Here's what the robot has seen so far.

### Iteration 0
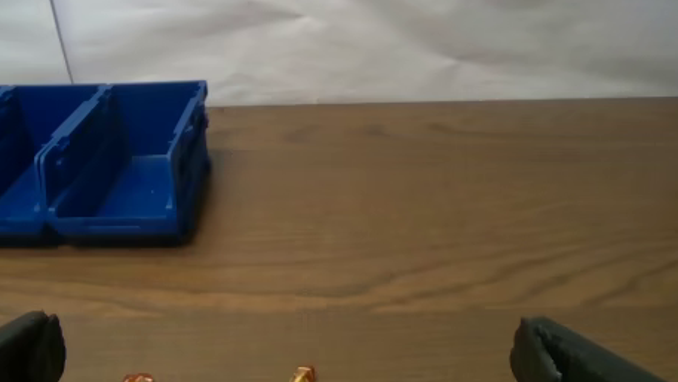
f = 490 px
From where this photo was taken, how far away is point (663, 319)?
Roughly 33.2 cm from the viewpoint.

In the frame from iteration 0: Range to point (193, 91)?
That's 45.1 cm.


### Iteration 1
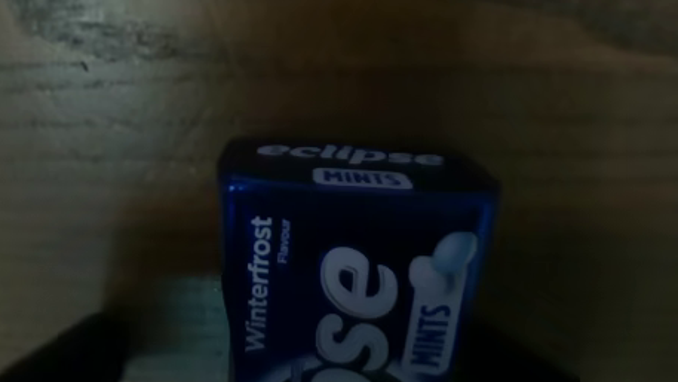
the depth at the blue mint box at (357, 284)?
Roughly 6.8 cm.

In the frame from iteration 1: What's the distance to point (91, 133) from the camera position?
8.4 cm from the camera.

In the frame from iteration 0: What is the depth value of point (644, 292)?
Depth: 35.3 cm.

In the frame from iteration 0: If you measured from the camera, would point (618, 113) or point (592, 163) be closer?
That's point (592, 163).

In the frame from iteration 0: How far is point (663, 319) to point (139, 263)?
roughly 35.7 cm

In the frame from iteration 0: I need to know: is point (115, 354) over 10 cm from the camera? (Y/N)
Y.

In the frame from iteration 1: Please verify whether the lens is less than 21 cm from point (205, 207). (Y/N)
Y.

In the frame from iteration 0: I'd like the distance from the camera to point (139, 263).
It's roughly 35.6 cm from the lens.

